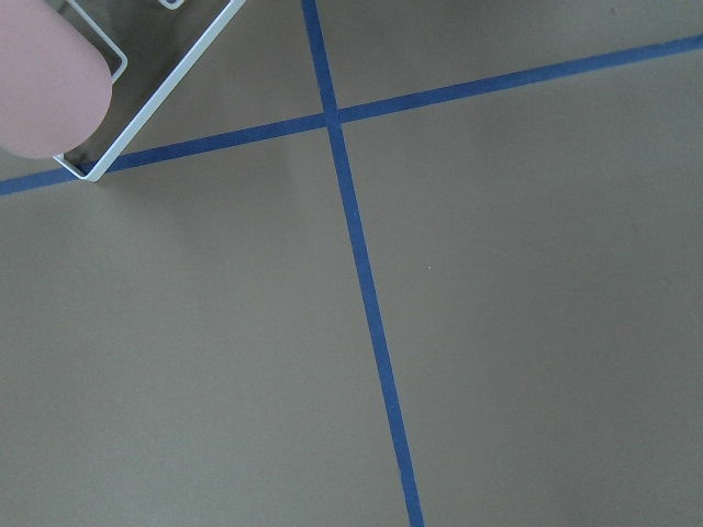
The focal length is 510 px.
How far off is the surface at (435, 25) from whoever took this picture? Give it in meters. 0.355 m.
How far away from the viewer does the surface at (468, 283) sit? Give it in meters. 0.363 m.
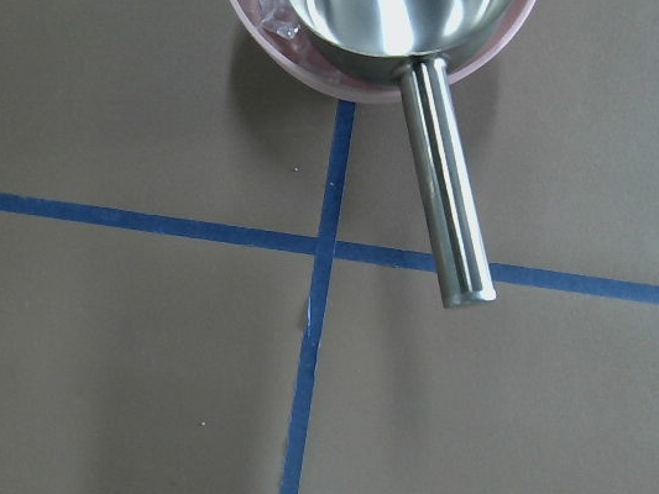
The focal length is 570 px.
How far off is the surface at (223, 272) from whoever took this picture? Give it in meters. 0.314 m.
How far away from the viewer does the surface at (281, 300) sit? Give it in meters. 0.313 m.
